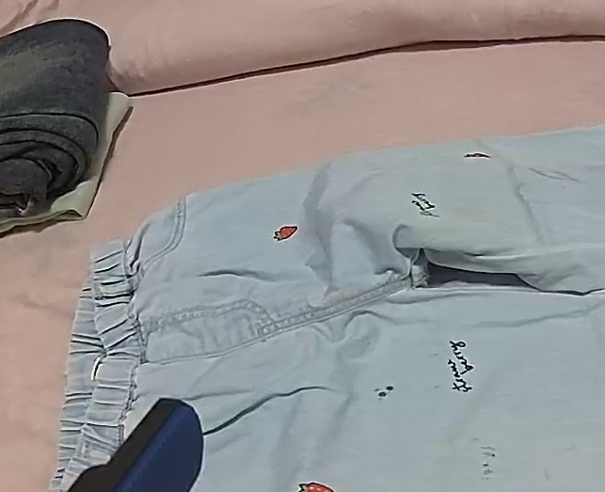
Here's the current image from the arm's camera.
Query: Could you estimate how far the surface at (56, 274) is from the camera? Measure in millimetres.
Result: 434 millimetres
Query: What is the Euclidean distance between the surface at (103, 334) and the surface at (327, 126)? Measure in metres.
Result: 0.260 metres
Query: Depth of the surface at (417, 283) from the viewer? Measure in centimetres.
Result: 34.0 centimetres
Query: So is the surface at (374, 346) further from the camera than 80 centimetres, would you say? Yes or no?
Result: No
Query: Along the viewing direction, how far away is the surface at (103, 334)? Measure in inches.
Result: 14.6 inches
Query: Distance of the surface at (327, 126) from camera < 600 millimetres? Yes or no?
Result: Yes
